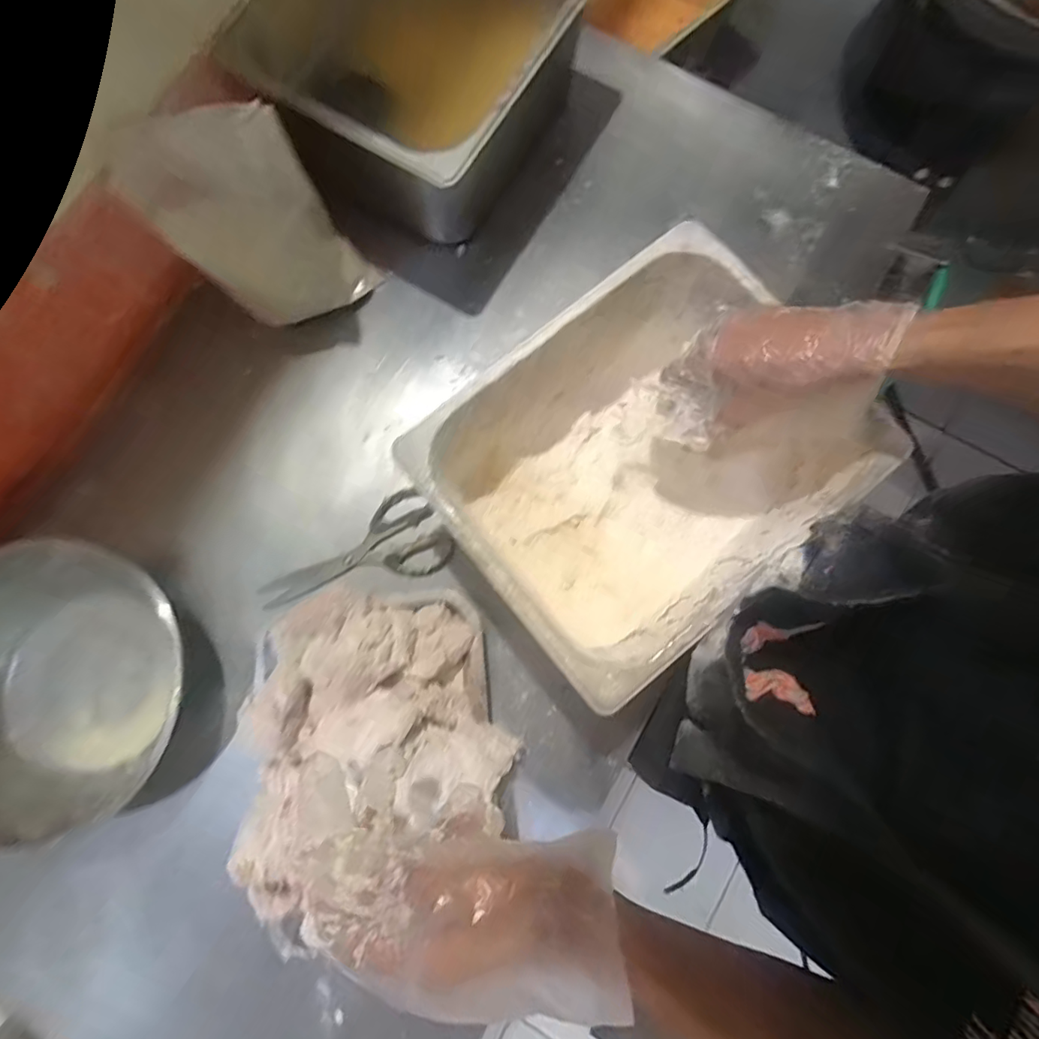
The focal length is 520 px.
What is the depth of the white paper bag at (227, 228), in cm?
48.5
